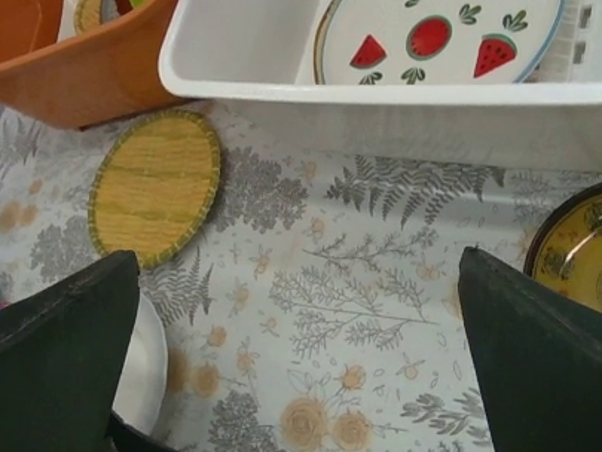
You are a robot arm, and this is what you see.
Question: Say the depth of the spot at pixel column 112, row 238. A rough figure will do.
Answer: 62cm

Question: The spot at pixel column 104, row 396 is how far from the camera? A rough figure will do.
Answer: 13cm

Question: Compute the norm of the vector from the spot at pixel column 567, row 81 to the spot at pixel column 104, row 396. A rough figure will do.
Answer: 40cm

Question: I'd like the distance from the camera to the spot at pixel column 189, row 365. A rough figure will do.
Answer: 54cm

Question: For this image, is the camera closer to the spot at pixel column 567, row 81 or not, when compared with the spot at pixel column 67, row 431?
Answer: No

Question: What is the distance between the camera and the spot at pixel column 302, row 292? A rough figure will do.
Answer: 51cm

